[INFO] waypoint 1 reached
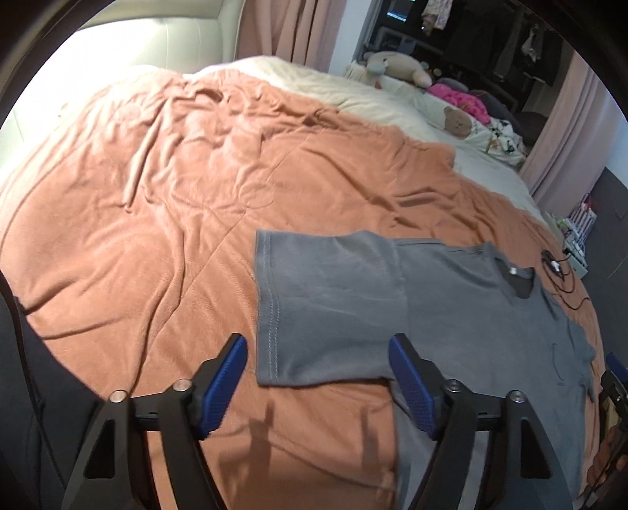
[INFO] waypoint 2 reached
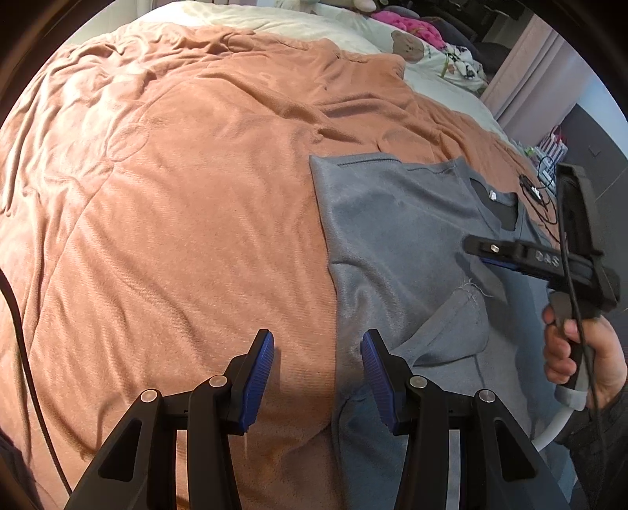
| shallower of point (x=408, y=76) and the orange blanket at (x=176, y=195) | the orange blanket at (x=176, y=195) |
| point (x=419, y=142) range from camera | 298mm |
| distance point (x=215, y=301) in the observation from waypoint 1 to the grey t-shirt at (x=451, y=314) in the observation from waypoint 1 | 309mm |
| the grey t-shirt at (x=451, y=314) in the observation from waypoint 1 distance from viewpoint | 302mm |
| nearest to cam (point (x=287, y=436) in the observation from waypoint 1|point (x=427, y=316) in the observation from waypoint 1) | point (x=287, y=436) in the observation from waypoint 1 |
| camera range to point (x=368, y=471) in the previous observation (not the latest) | 155mm |
